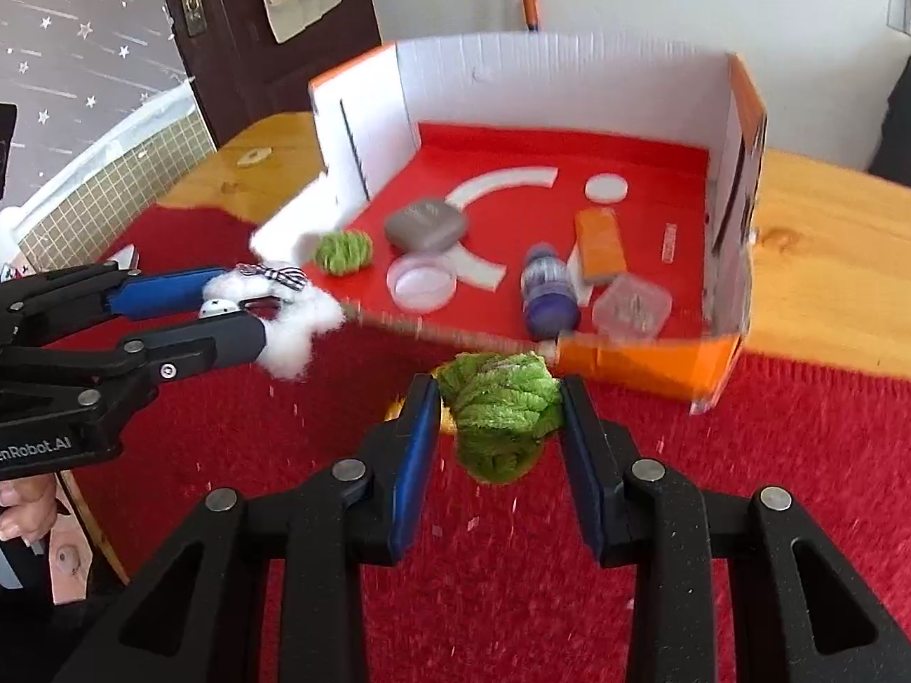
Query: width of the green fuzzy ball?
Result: 2.8 centimeters.
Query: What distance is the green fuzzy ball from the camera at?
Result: 9.9 centimeters.
